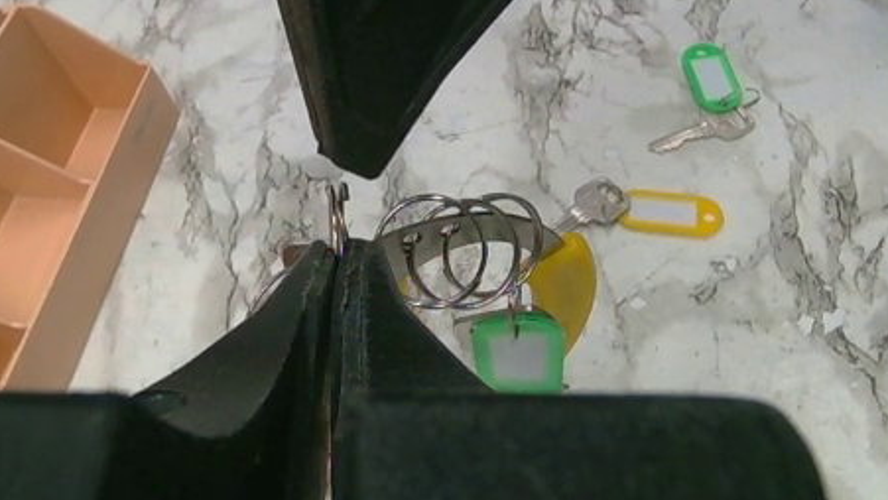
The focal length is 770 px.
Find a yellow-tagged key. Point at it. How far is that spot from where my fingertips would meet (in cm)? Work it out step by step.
Where the fingertips would meet: at (341, 260), depth ≈ 14.9 cm
Yellow-tagged key: at (668, 213), depth ≈ 36.3 cm
Ahead = object depth − fingertip depth = 36.3 − 14.9 = 21.4 cm
Right of the fingertips ≈ 14.3 cm
Down from the fingertips ≈ 0.5 cm
Total distance = √(ahead² + right² + down²) = √(21.4² + 14.3² + 0.5²) = 25.7 cm
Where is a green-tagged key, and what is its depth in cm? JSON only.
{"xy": [707, 65], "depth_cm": 40.7}
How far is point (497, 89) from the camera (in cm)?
43.0
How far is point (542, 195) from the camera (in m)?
0.384
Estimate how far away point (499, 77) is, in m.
0.435
